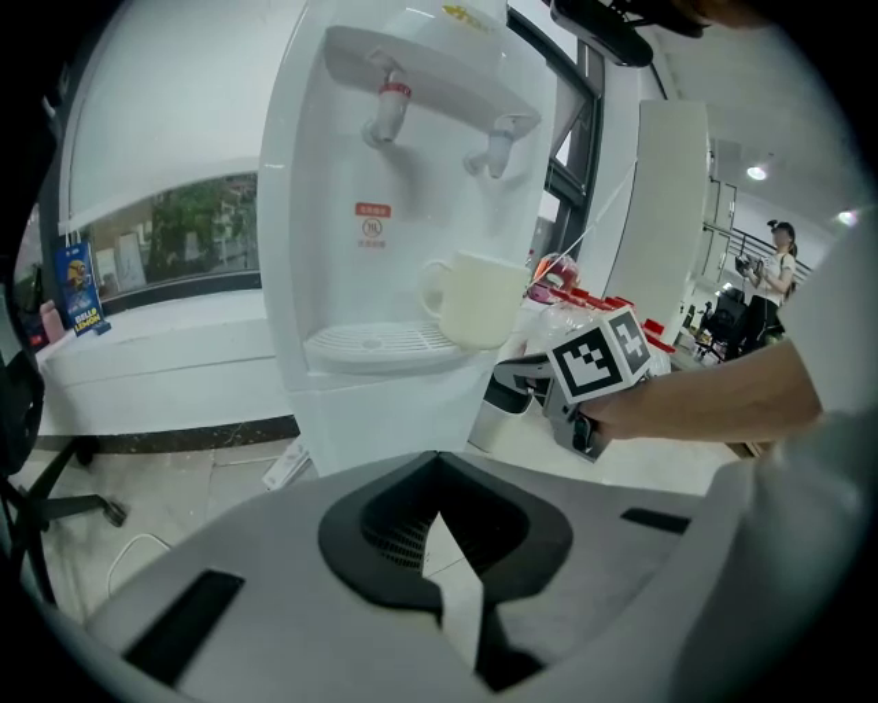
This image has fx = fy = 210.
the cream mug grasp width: 78 millimeters
